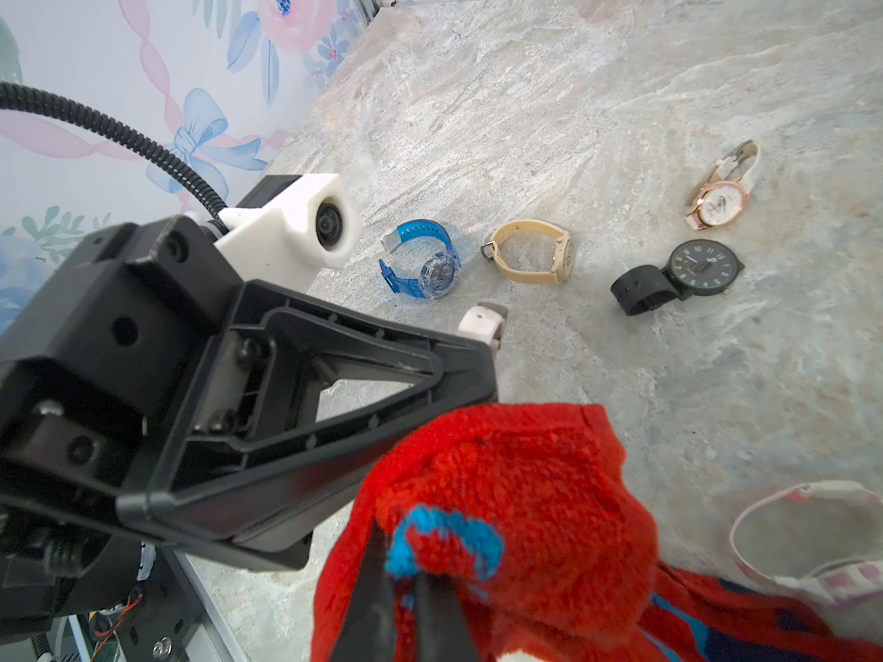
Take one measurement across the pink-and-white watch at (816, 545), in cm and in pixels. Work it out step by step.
Actual size ≈ 5.9 cm
Edges: (799, 598), (838, 480)
Size in pixels = sqrt((838 - 799)^2 + (598 - 480)^2) = 124 px
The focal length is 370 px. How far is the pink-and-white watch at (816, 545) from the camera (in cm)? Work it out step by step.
Depth = focal length * actual size / size in pixels = 370 * 5.9 / 124 = 17.6 cm
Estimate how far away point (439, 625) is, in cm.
6.1
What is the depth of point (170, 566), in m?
0.329
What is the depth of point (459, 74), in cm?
46.6
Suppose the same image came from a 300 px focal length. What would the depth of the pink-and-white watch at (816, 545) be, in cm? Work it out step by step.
Depth = focal length * actual size / size in pixels = 300 * 5.9 / 124 = 14.3 cm
